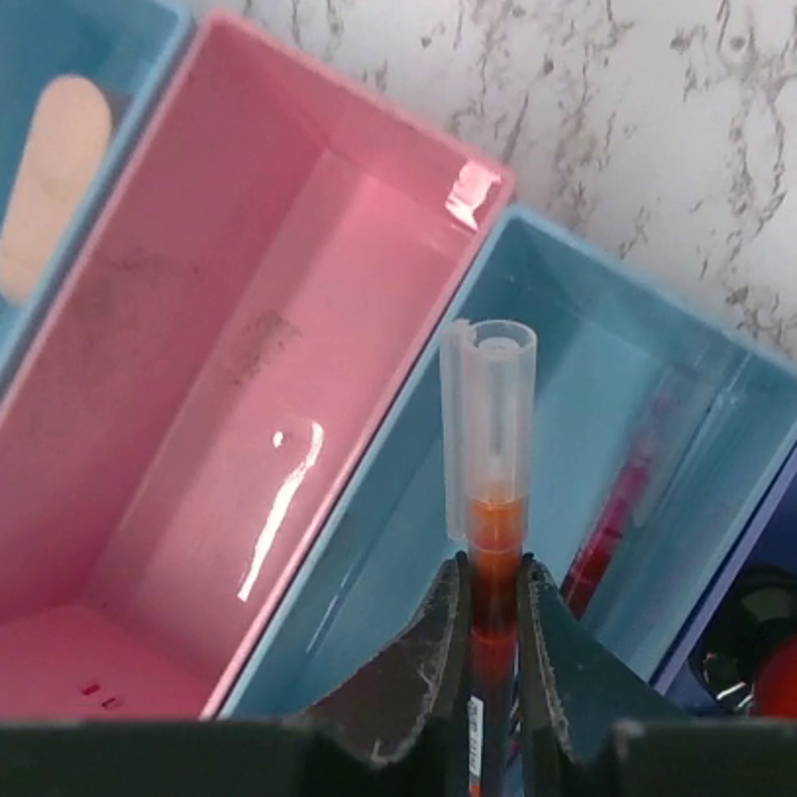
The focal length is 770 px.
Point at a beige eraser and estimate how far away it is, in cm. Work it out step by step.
Position in the image: (71, 126)
Endpoints: (13, 303), (86, 81)
Span in pixels = sqrt((86 - 13)^2 + (303 - 81)^2) = 234 px
Physical span ≈ 6.0 cm
Depth = focal length * physical span / span in pixels = 770 * 6.0 / 234 = 19.7 cm
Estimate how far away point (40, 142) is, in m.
0.188
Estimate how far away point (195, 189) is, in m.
0.178
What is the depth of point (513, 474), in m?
0.132
